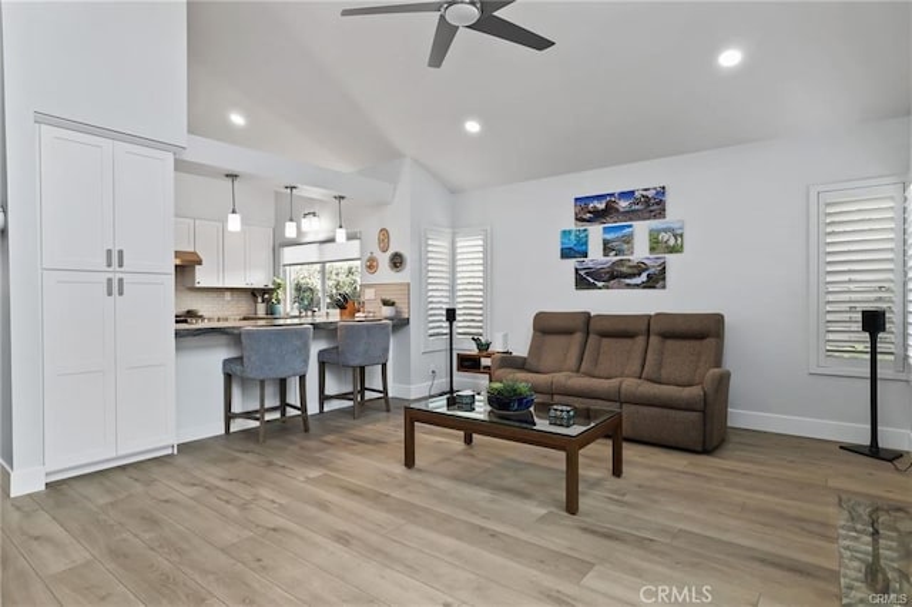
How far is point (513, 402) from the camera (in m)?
3.396
